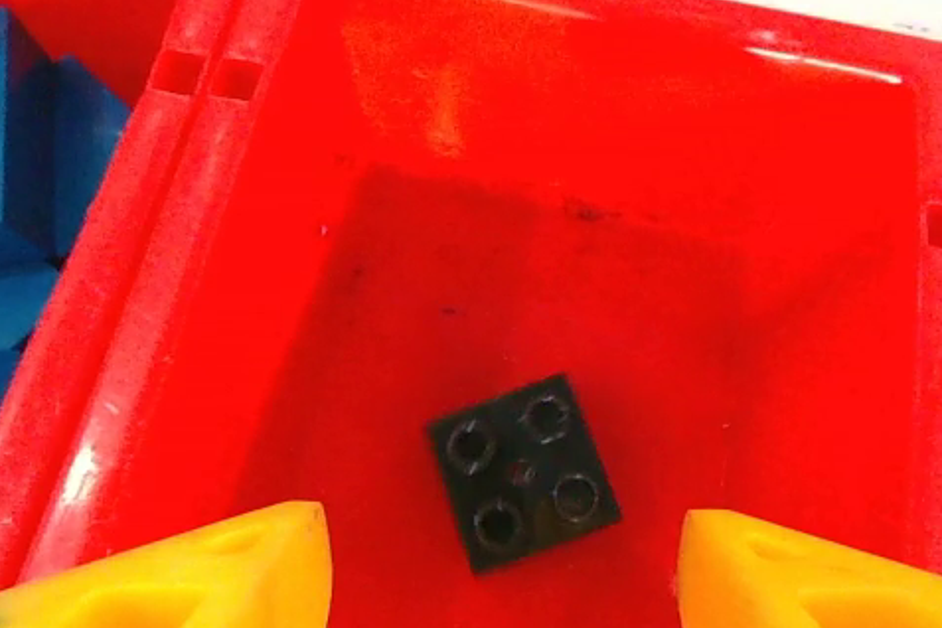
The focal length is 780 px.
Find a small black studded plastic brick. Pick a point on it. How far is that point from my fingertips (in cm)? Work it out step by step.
Where the fingertips would meet: pixel (506, 547), depth: about 9.3 cm
Small black studded plastic brick: pixel (522, 469), depth: about 15.7 cm
Ahead = object depth - fingertip depth = 15.7 - 9.3 = 6.4 cm
Right of the fingertips: about 0.4 cm
Down from the fingertips: about 0.9 cm
Straight-line distance = sqrt(ahead^2 + right^2 + down^2) = sqrt(6.4^2 + 0.4^2 + 0.9^2) = 6.5 cm
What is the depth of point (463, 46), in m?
0.141
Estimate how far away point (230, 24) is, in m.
0.124
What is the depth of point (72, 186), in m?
0.157
